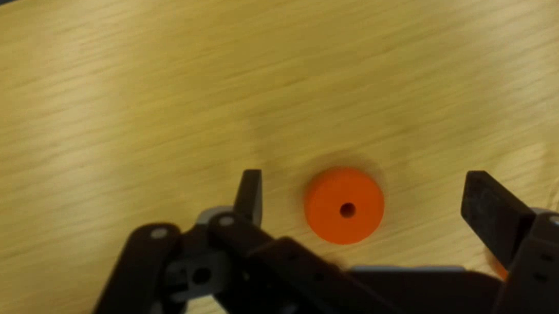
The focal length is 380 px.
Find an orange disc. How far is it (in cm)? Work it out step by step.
Location: (345, 200)
Edge pixels: (304, 205), (384, 205)
Apparent size = 384 - 304 = 80 px
Actual size ≈ 3.7 cm
Distance = focal length × actual size / apparent size = 380 × 3.7 / 80 = 17.6 cm
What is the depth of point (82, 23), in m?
0.159
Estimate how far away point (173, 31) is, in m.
0.163
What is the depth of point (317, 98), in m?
0.174
